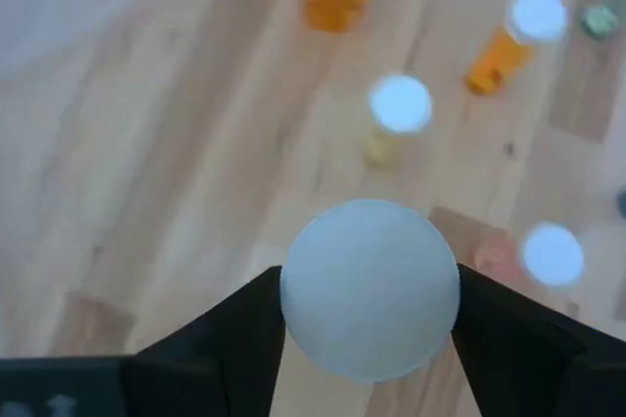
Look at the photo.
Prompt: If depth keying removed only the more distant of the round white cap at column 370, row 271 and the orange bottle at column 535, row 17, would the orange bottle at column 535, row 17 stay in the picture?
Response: no

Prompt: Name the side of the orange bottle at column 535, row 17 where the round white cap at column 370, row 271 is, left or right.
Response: left

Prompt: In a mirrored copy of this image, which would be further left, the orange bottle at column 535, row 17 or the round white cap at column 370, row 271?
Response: the orange bottle

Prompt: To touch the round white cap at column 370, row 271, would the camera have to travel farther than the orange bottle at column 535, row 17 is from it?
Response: no

